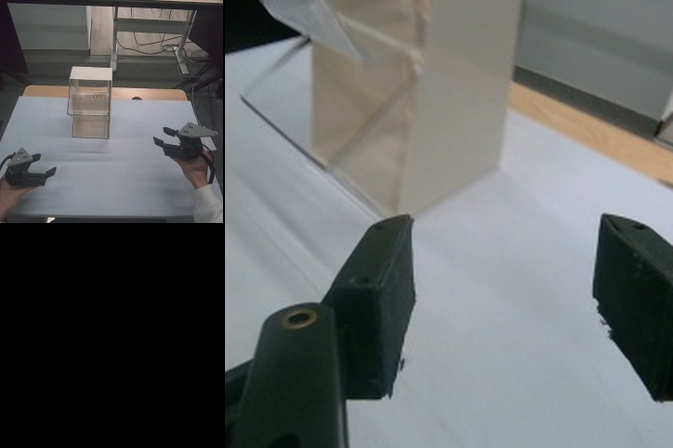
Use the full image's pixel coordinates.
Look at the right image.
How much is the distance from the box at <420, 103> to point <487, 126>? -> Roughly 8.3cm
Which object has the greater depth, point <519, 196> or the box at <420, 103>? -> Point <519, 196>
Along the viewing direction, how far away is point <660, 390>? -> Roughly 7.5cm
What's the depth to point <235, 318>? -> Roughly 26.7cm
What's nearer the camera in this picture, point <464, 308> or point <487, 126>? -> Point <464, 308>
point <332, 353> further from lens than point <623, 366>
Yes or no? -> No
Please determine how far apart point <660, 390> and point <519, 196> are. -> Roughly 28.9cm
